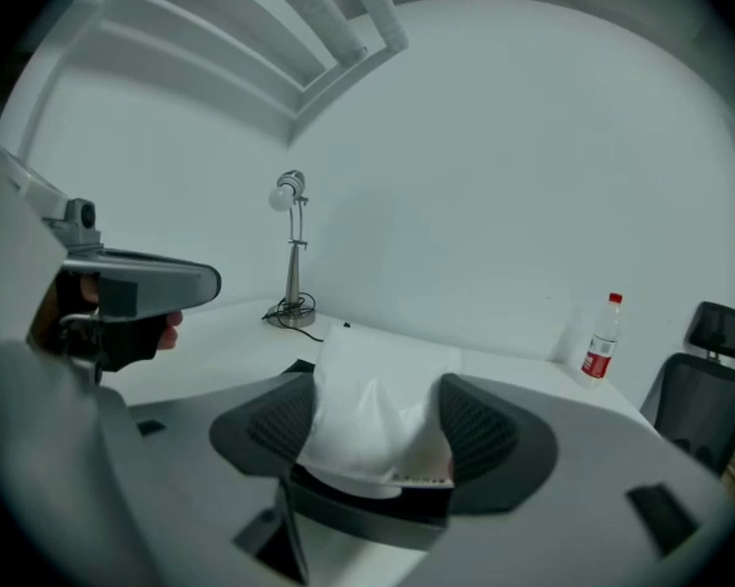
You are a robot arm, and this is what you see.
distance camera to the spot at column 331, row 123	0.59 m
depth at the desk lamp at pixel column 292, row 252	0.53 m
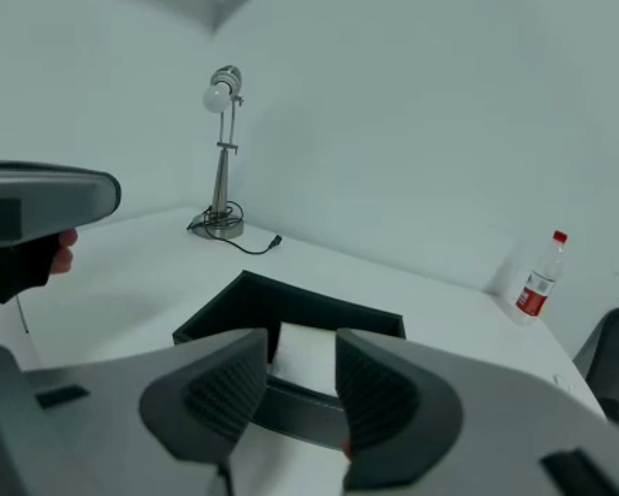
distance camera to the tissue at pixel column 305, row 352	0.21 m
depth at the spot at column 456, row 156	0.44 m
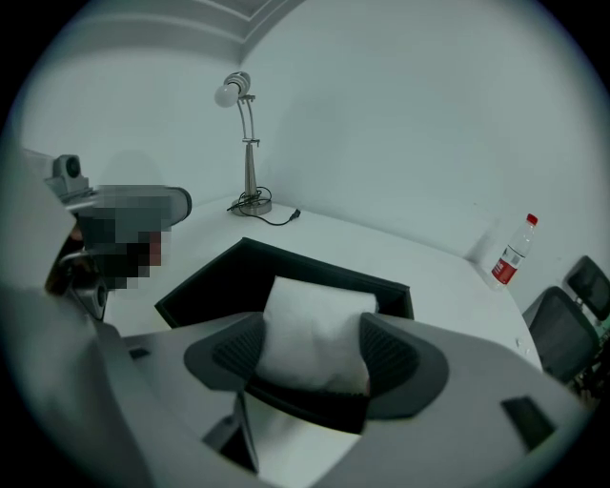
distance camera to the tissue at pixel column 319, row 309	0.09 m
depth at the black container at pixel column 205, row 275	0.13 m
